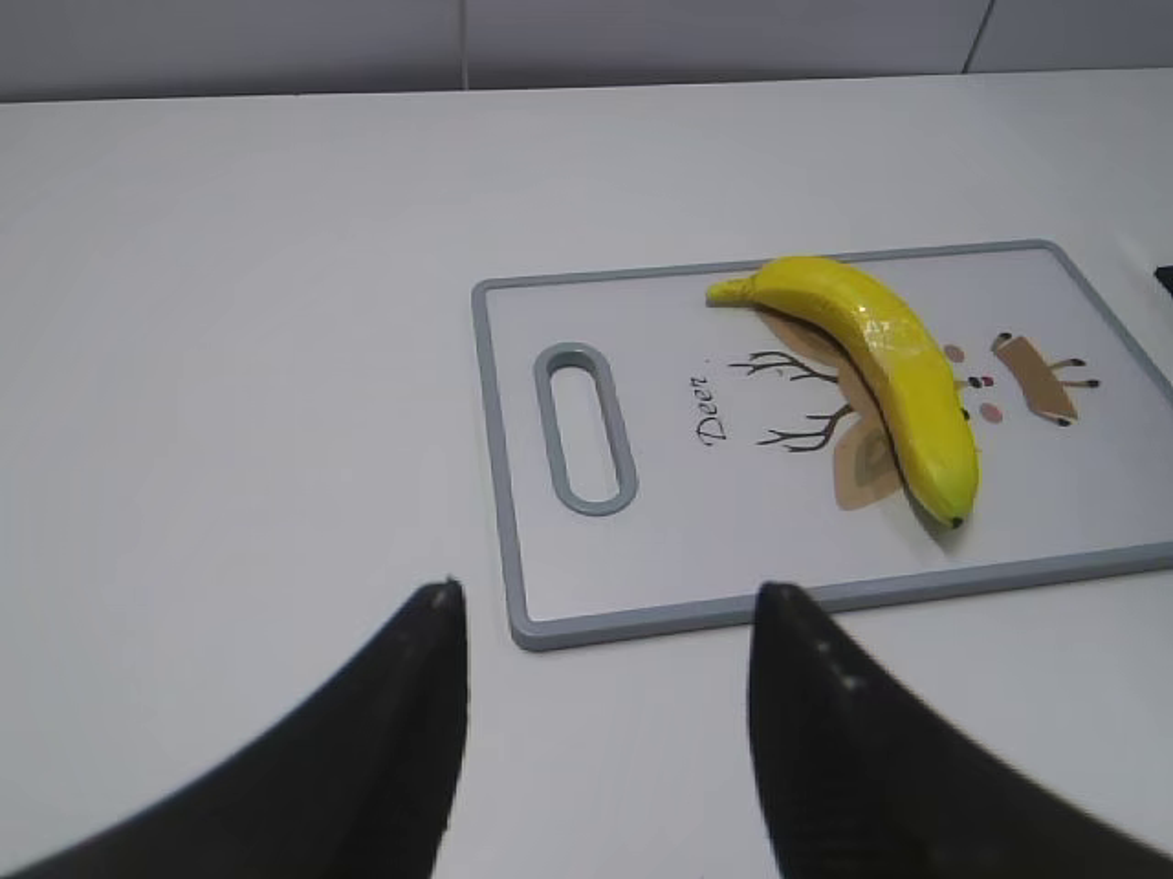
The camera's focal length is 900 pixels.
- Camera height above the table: 344 mm.
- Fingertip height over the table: 232 mm.
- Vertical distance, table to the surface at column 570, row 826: 0 mm.
